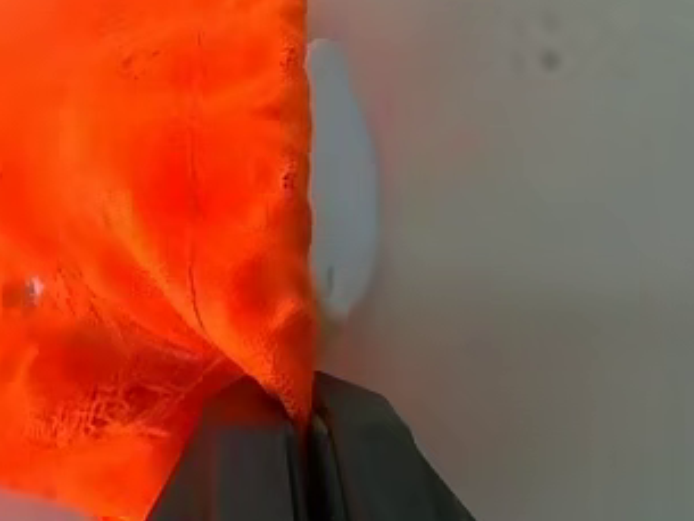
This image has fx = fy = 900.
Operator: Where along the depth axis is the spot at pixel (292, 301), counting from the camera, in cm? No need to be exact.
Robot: 9
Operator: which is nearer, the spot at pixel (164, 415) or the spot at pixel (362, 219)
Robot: spot at pixel (164, 415)
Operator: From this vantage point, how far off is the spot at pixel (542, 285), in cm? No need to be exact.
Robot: 12
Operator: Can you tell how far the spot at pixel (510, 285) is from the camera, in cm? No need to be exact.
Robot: 12
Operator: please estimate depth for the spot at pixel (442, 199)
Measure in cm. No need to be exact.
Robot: 13
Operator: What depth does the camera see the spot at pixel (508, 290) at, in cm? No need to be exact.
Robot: 12
